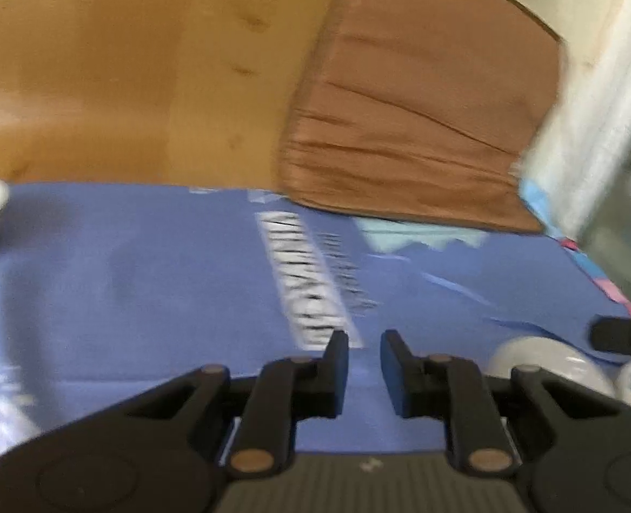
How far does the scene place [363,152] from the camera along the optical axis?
1.504 feet

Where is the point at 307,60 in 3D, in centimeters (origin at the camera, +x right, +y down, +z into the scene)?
(-1.4, -20.8, 39.7)

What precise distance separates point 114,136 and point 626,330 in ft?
1.491

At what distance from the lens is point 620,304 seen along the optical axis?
1.212 ft

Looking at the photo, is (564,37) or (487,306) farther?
(564,37)

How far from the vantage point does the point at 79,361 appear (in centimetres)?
19.5

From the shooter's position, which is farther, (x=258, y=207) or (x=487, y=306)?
(x=258, y=207)

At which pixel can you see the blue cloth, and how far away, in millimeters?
(144,297), 247 millimeters

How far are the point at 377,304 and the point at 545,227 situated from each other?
37.4 centimetres

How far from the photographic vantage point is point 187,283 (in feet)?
0.880

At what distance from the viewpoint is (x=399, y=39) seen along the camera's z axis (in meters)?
0.385

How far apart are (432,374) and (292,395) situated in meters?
0.038

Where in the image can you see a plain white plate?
[539,359]

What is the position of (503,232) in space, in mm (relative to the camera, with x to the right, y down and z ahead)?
(221, -27, 441)

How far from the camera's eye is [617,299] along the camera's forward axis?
37.9 centimetres

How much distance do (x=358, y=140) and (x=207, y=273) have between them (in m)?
0.254

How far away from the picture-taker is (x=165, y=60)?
14.05 inches

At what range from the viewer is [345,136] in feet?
1.455

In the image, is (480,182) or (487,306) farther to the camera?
(480,182)
